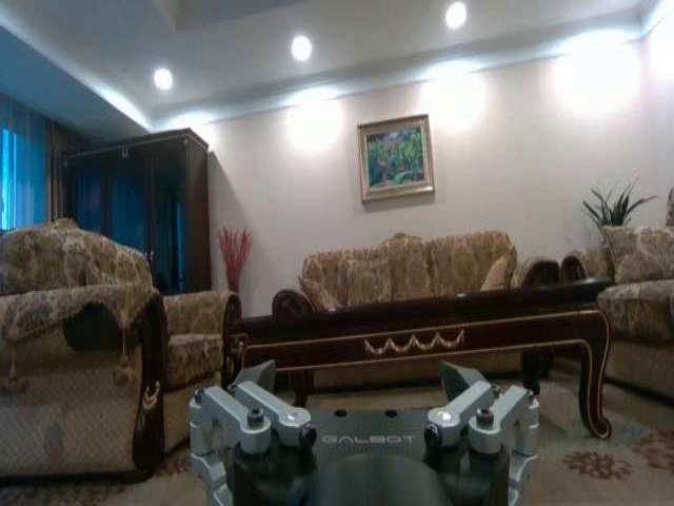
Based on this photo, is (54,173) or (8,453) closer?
(8,453)

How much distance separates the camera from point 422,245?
3332 millimetres

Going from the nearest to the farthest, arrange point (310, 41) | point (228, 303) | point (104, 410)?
point (104, 410) < point (228, 303) < point (310, 41)

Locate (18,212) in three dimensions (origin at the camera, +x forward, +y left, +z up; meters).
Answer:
(3.333, 3.198, 0.332)

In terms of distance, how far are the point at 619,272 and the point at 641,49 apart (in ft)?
8.184

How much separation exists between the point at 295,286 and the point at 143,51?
7.491 feet

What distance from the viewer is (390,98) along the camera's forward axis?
375.9 cm

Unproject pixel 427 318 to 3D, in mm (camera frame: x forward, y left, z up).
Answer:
(1532, -383, -206)

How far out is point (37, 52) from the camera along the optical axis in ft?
9.252

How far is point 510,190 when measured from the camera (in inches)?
137.35

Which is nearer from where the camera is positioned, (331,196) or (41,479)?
(41,479)

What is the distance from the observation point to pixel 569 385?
2.146 meters

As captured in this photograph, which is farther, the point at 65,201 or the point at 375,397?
the point at 65,201

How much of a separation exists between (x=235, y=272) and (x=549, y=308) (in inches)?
118.08

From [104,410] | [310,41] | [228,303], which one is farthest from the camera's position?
[310,41]

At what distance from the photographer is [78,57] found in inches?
123.33

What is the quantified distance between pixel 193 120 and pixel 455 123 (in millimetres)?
3039

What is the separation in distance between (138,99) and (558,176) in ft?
15.087

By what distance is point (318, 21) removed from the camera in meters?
3.187

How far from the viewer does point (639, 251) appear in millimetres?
2029

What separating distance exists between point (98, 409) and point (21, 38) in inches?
102.47

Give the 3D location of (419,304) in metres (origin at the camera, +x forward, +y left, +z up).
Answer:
(1.506, -0.343, -0.153)

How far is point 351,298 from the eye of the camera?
311.4 cm
